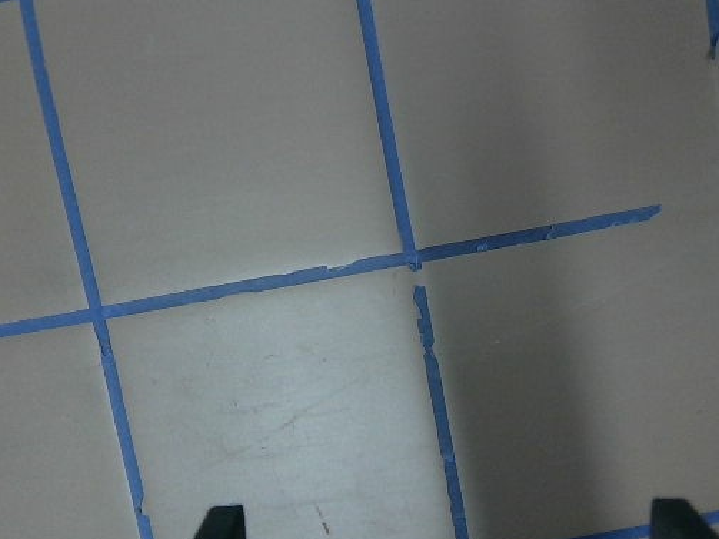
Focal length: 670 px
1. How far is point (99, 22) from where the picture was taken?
48.4 centimeters
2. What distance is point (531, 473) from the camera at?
50.8 centimeters
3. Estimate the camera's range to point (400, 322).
50.0 centimeters
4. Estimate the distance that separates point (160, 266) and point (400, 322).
18.3 centimeters
